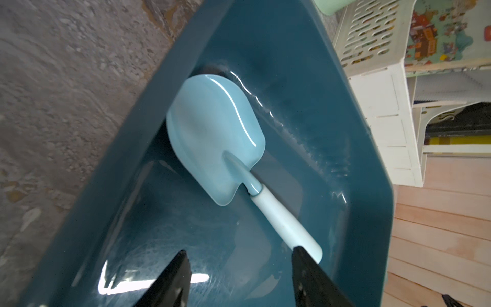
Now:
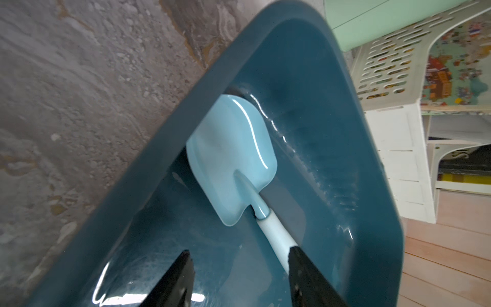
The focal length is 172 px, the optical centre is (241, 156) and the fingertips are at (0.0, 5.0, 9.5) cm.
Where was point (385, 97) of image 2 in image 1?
[370, 60]
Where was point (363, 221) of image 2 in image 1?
[356, 185]
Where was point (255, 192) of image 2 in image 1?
[246, 171]
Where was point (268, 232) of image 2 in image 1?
[263, 207]
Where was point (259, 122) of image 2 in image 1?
[242, 100]
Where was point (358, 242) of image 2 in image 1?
[351, 205]
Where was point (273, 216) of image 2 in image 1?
[266, 191]
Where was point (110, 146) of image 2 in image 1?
[67, 125]
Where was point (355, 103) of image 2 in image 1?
[338, 69]
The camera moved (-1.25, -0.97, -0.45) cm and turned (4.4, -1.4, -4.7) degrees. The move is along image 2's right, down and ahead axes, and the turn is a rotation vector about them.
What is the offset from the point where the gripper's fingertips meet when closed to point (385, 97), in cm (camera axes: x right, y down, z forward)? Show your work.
In image 1: (370, 60)
Lens distortion: small, but non-square pixels can throw off triangulation
Estimated depth ≈ 21.2 cm
Right of the camera ≈ 17.9 cm
Down from the camera ≈ -6.9 cm
Offset = (right, down, depth) − fingertips = (17.9, -6.9, 21.2) − (0.0, 5.0, 9.5) = (17.9, -11.9, 11.7) cm
If I closed now, would that point be between the fingertips? no
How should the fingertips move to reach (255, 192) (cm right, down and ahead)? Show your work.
In image 1: (246, 171)
Lens distortion: small
Corrected for the turn = (246, 171) rotated by (-4.4, 1.4, 4.7) degrees = (248, 185)
Shift in x = 248 − 255 = -7 px, too small to triangulate
Estimated depth ≈ 15.0 cm
Right of the camera ≈ 1.2 cm
Down from the camera ≈ 2.9 cm
Offset = (right, down, depth) − fingertips = (1.2, 2.9, 15.0) − (0.0, 5.0, 9.5) = (1.2, -2.1, 5.5) cm
If I closed now, would that point be between the fingertips? no
